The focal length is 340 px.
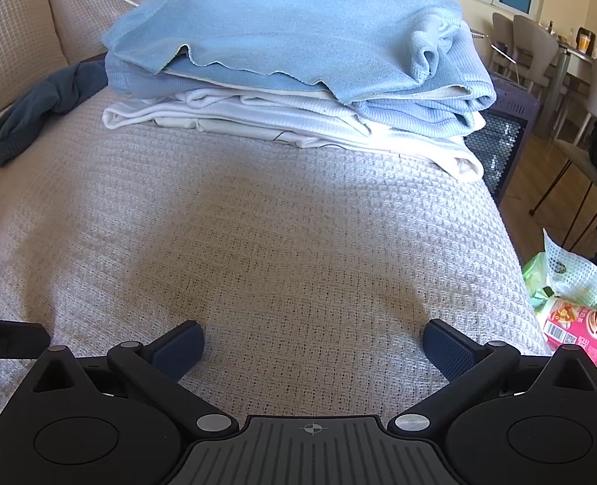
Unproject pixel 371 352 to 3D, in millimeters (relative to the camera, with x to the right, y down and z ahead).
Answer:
(30, 47, 136)

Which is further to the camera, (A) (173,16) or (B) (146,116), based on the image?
(B) (146,116)

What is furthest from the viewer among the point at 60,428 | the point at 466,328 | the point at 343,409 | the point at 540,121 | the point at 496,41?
the point at 496,41

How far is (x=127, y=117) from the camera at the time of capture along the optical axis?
0.882 ft

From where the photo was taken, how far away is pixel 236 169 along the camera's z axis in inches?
8.90

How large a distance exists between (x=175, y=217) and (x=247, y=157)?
7.3 centimetres

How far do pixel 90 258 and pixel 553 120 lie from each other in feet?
9.25

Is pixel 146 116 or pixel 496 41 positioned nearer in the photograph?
pixel 146 116

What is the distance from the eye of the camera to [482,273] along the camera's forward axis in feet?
0.57

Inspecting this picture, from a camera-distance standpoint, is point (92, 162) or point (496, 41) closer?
point (92, 162)

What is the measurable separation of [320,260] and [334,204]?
4.6cm

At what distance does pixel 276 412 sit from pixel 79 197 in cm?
19.8

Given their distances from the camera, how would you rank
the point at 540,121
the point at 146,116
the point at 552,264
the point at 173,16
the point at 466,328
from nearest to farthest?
the point at 466,328 < the point at 173,16 < the point at 146,116 < the point at 552,264 < the point at 540,121

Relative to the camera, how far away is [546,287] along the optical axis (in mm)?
322

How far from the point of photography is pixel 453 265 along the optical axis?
0.17 metres

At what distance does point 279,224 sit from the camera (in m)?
0.19

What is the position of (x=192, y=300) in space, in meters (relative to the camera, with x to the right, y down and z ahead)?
(-0.050, 0.027, 0.153)

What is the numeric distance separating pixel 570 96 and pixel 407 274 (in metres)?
2.61

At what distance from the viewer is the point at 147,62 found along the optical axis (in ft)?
0.64

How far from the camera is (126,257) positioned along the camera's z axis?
17.0 cm

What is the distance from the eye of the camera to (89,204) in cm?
20.0

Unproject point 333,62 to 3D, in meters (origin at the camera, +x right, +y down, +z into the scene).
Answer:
(0.022, -0.116, 0.196)

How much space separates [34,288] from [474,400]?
0.21 metres
